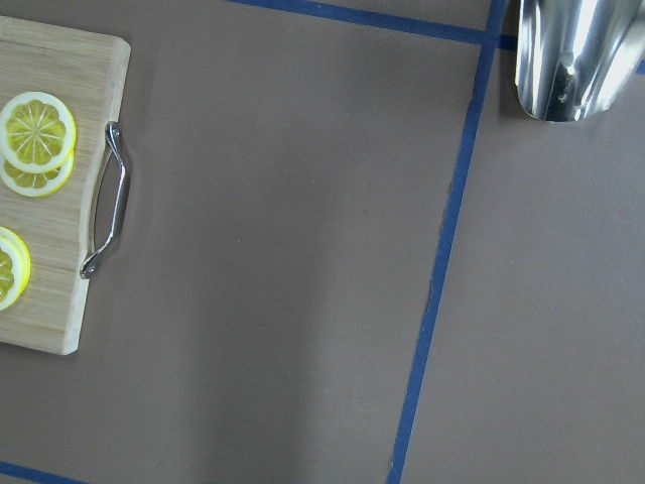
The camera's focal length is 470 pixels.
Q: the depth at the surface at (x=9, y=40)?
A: 34.4cm
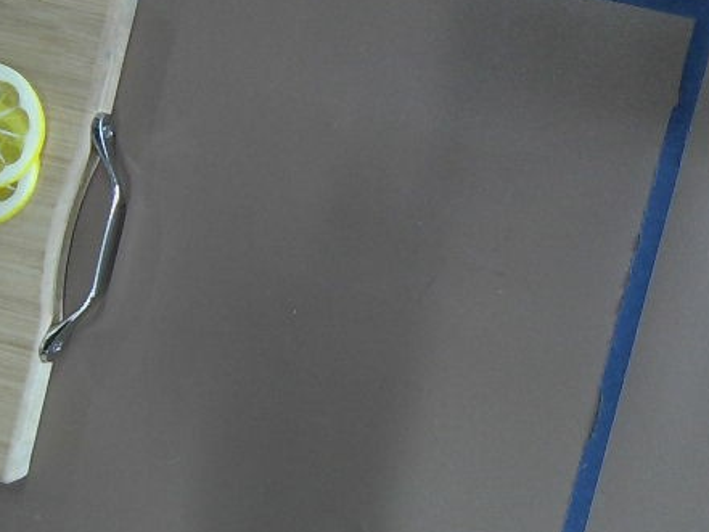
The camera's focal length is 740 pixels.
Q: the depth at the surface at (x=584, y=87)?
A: 34.2cm
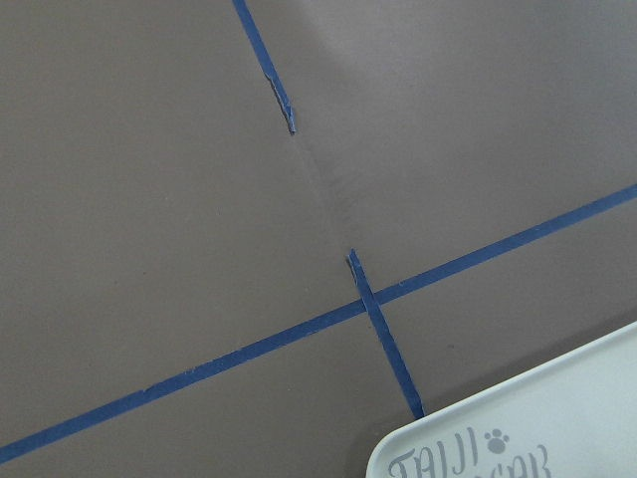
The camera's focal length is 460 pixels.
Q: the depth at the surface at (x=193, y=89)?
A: 37.6cm
